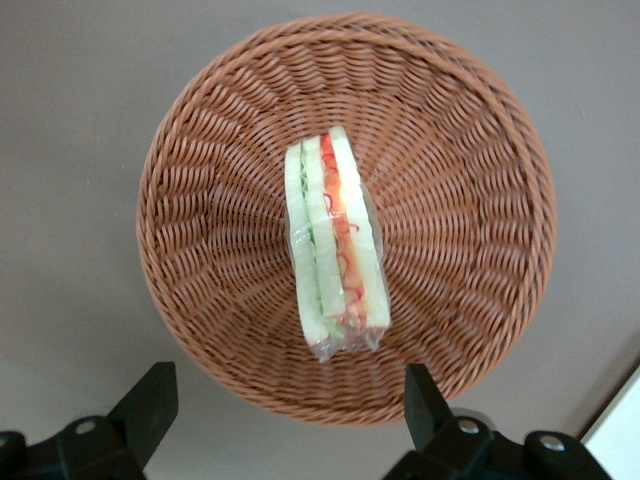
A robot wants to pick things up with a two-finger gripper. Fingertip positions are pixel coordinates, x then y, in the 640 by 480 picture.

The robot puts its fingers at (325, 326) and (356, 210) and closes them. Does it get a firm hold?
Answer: No

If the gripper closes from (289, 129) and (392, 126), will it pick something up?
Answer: No

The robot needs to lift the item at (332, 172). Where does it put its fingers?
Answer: [[278, 271], [404, 269]]

